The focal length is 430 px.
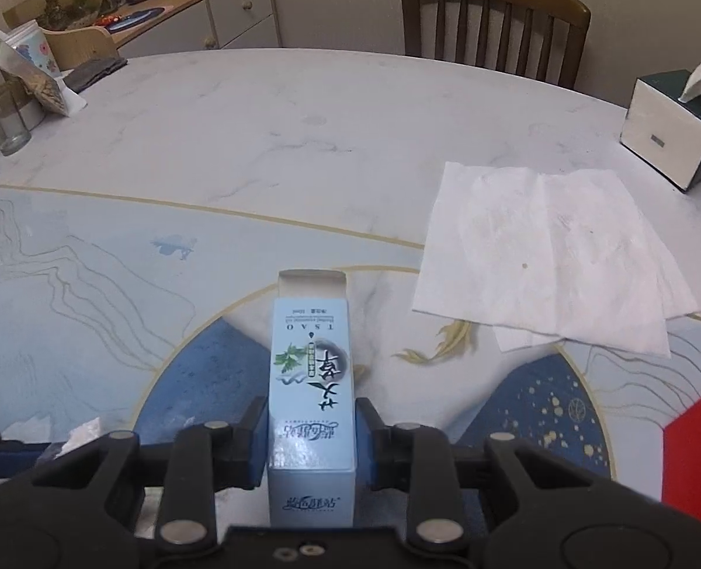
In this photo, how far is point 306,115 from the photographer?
0.381 m

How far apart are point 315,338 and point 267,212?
0.170 m

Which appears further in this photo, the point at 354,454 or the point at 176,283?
the point at 176,283

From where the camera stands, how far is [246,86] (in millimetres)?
434

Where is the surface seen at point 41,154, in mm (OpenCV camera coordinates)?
(-358, -160, 401)

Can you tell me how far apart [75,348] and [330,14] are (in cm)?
110.2

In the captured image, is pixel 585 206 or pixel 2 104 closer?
pixel 585 206

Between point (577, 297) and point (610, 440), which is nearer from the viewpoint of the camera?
point (610, 440)

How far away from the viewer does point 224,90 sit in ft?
1.422

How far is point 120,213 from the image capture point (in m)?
0.311

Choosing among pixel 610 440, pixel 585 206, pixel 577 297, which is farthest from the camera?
pixel 585 206

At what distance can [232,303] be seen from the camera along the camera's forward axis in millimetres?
250

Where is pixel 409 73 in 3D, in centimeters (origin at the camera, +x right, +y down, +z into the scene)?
(6.7, -22.9, 43.2)

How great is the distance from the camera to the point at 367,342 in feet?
0.753

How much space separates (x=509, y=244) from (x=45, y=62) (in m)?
0.760

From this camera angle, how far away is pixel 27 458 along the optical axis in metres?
0.147

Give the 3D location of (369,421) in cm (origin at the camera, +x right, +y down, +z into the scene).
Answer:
(0.6, 3.7, 11.6)

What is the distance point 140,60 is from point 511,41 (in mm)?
837

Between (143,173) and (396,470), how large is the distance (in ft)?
1.129

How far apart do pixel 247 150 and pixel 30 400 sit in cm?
25.9

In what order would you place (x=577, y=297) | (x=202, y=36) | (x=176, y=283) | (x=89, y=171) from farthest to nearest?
(x=202, y=36) → (x=89, y=171) → (x=176, y=283) → (x=577, y=297)

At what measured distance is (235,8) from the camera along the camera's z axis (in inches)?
33.58

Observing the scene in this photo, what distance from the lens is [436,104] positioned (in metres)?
0.388
